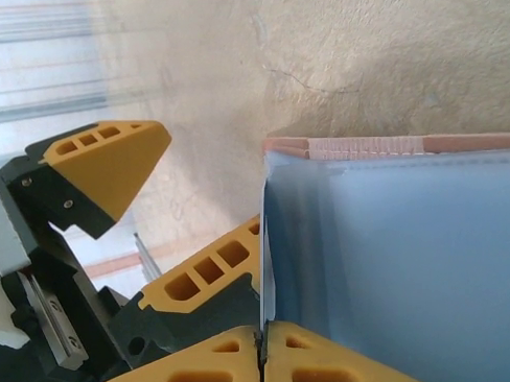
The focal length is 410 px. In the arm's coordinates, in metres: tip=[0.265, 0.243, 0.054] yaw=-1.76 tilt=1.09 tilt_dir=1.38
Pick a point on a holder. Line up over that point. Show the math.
Holder: at (432, 292)
Going straight down, the gripper lands at: (367, 302)
Error right in the image: about 0.015 m
Error up in the image: about 0.012 m
Image right, in the arm's axes = (cos(yaw), sin(yaw)) = (cos(-1.76), sin(-1.76)) = (-0.188, -0.982)
Image up, in the arm's axes = (-sin(yaw), cos(yaw)) = (0.982, -0.188)
Move = error right * image right + error up * image up = 0.015 * (-0.188, -0.982) + 0.012 * (0.982, -0.188) = (0.009, -0.017) m
New position = tip + move = (0.265, 0.243) + (0.009, -0.017) = (0.274, 0.226) m
Length of the move = sqrt(0.009^2 + (-0.017)^2) = 0.019 m
Lined up already (within 0.02 m)? 0.019 < 0.02, so yes
